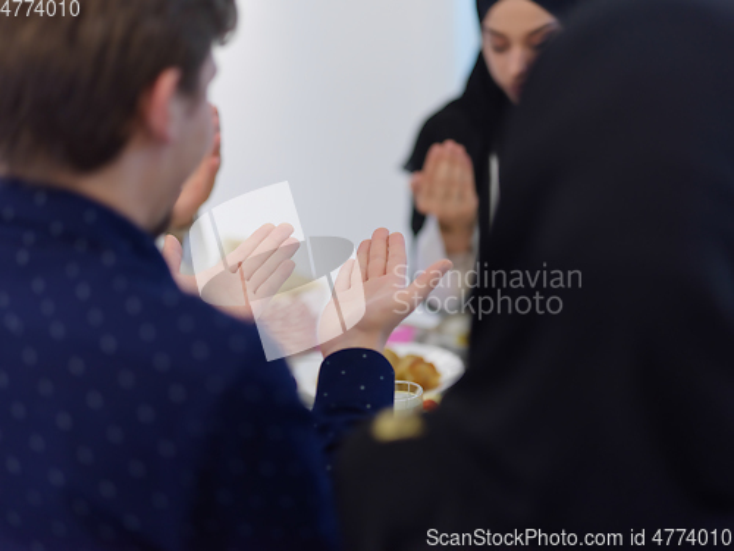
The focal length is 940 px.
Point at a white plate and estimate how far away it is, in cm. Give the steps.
Pixel: (401, 348)
Edge pixels: (294, 373), (463, 362)
Size in the image = √((463 - 294)² + (373 - 362)²) = 169 px
Actual size ≈ 26.0 cm
Distance = focal length × actual size / size in the image = 940 × 26.0 / 169 = 144.6 cm
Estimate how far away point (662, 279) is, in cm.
82.2
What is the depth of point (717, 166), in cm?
81.3
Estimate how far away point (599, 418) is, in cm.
85.1
